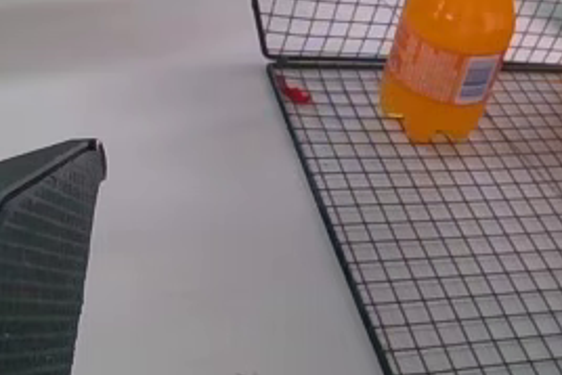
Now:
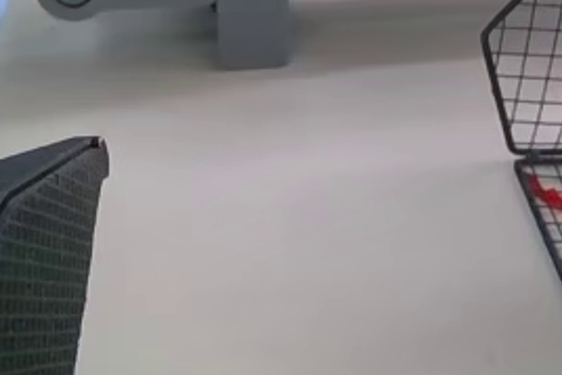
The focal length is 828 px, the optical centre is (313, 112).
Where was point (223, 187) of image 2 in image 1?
[14, 78]
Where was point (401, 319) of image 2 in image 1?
[173, 188]
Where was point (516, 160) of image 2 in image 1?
[269, 63]
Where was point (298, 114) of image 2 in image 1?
[80, 16]
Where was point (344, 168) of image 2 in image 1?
[123, 66]
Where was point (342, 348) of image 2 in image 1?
[126, 210]
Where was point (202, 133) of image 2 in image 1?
out of view
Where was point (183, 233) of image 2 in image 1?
out of view
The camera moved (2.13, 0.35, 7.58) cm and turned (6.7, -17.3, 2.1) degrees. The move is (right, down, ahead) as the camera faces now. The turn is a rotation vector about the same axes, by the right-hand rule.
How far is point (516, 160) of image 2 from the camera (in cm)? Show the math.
Same point in image 1: (269, 63)
Lens distortion: small
Corrected for the turn = (269, 63) rotated by (-6.7, 17.3, -2.1) degrees = (524, 158)
Parallax in x = 524 − 516 = 8 px, too small to triangulate
Depth ≈ 41.7 cm
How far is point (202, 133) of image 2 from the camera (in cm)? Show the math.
Same point in image 1: out of view, so can't triangulate
Depth ≈ 43.6 cm
